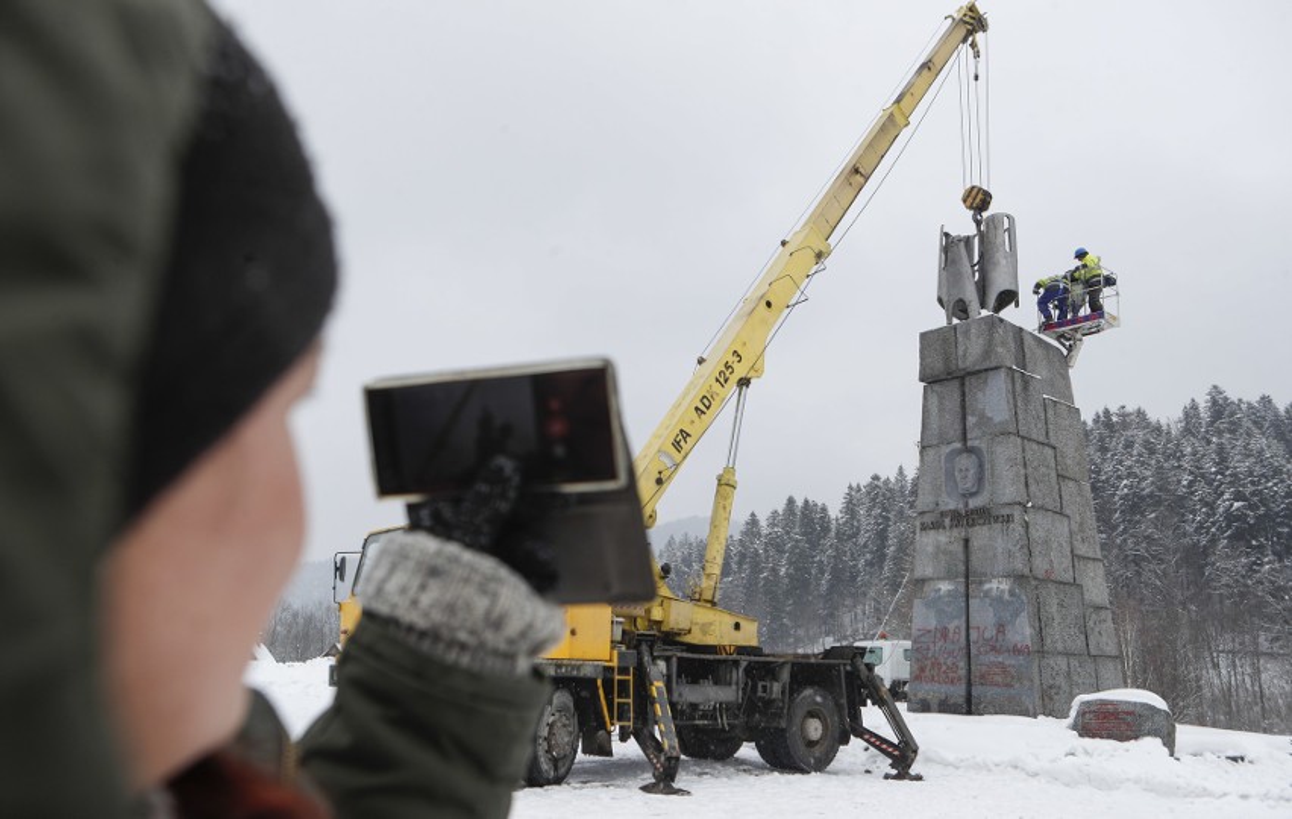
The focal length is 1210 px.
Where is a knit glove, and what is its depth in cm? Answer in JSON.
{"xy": [458, 604], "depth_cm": 67.4}
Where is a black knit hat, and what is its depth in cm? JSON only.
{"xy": [231, 270], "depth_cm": 55.8}
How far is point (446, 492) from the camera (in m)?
0.69
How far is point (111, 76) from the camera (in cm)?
52.9
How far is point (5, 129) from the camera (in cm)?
51.8
